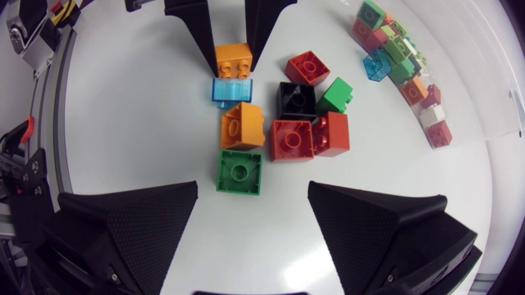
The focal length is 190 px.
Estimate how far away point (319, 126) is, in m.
0.148
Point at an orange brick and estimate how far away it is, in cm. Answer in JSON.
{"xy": [232, 53], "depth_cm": 15.4}
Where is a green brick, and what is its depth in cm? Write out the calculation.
Pixel: (239, 163)
Opposite edges: (218, 170), (261, 174)
Apparent size = √((261 − 218)² + (174 − 170)²) = 43 px
True size ≈ 3.2 cm
Distance from the camera = focal length × true size / apparent size = 190 × 3.2 / 43 = 14.1 cm
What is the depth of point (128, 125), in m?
0.159
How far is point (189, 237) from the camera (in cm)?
13.6
